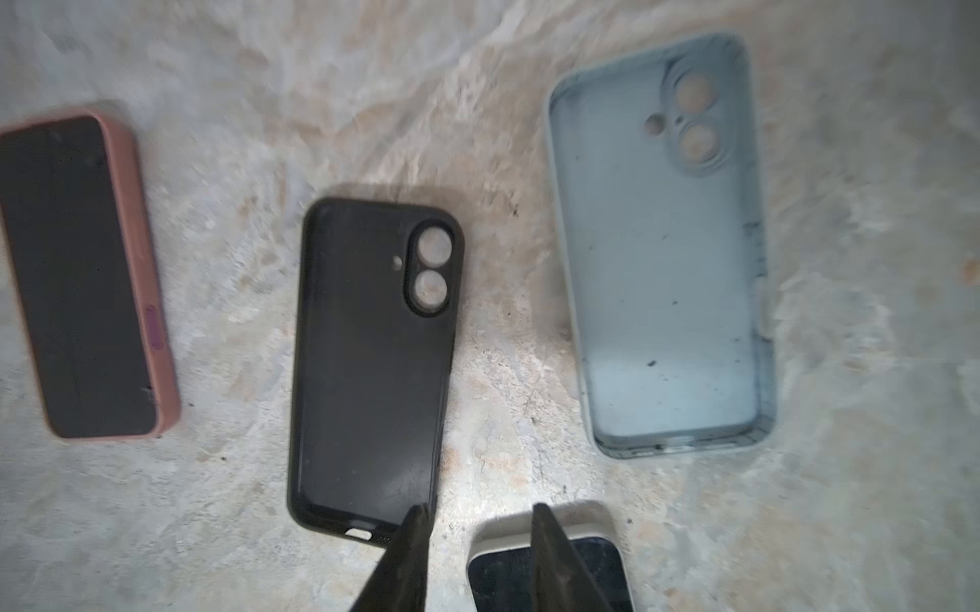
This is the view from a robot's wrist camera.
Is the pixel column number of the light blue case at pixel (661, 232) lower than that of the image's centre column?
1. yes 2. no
2
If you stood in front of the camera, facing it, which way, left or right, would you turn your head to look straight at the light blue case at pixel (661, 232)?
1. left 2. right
1
